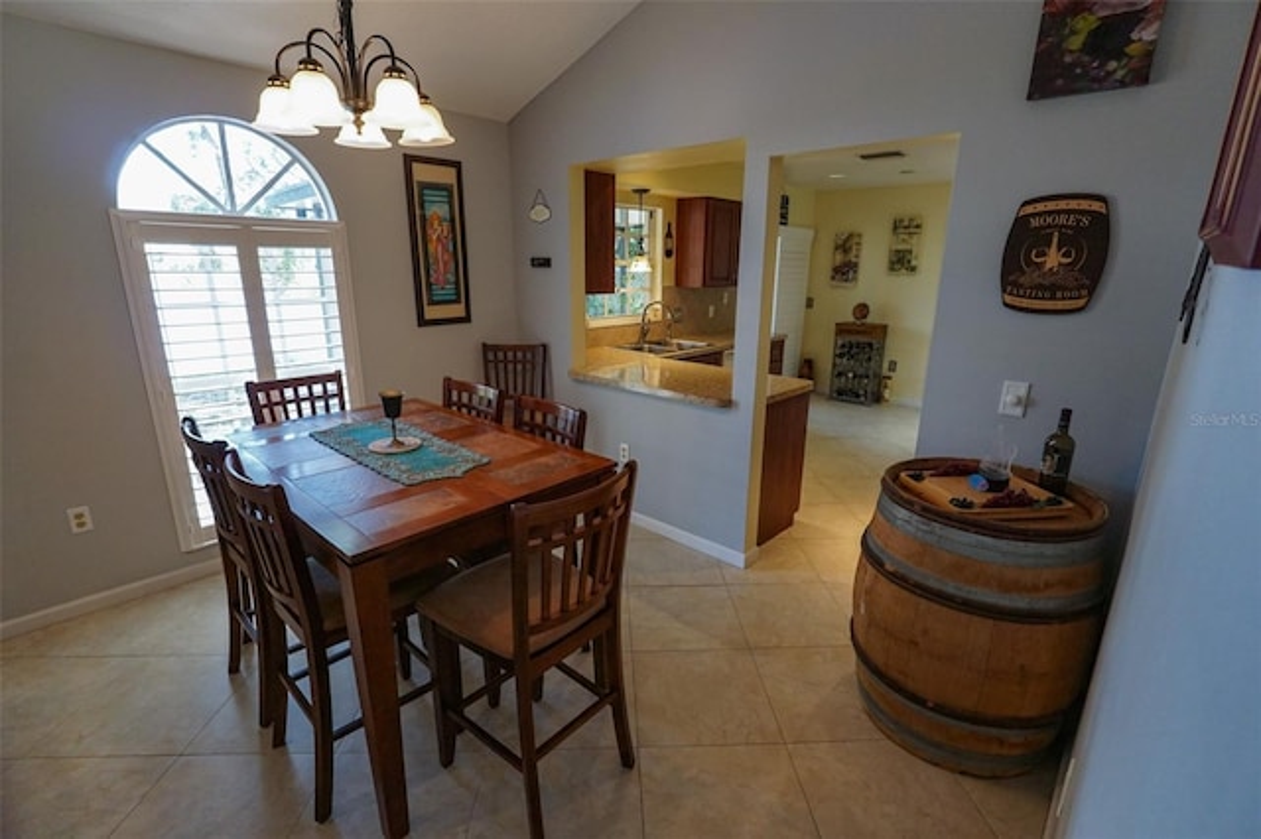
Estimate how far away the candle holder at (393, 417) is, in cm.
208.4
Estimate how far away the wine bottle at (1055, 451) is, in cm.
173.5
